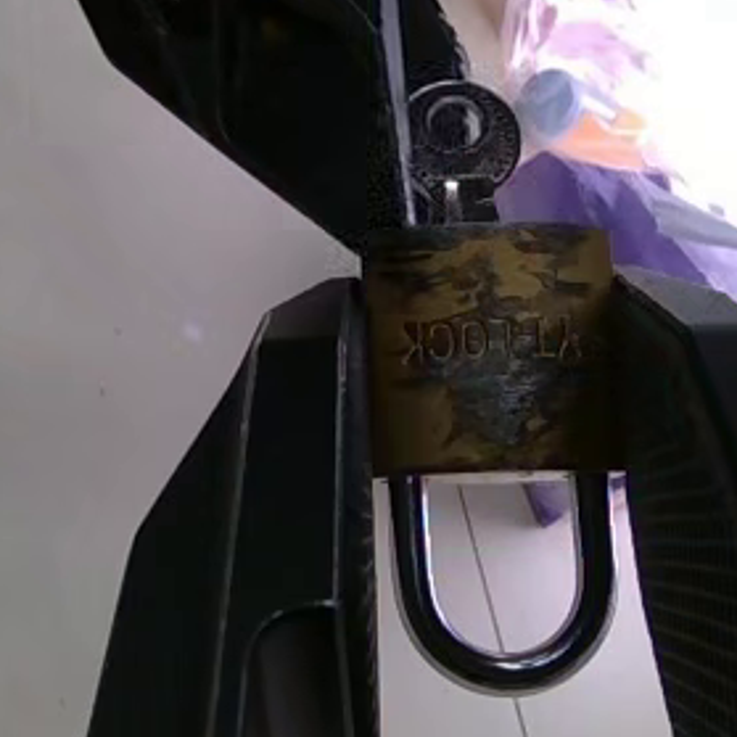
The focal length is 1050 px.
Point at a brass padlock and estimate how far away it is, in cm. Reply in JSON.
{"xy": [487, 339], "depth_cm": 9.4}
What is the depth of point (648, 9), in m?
0.48
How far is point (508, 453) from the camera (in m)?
0.09
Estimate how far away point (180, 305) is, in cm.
25.8
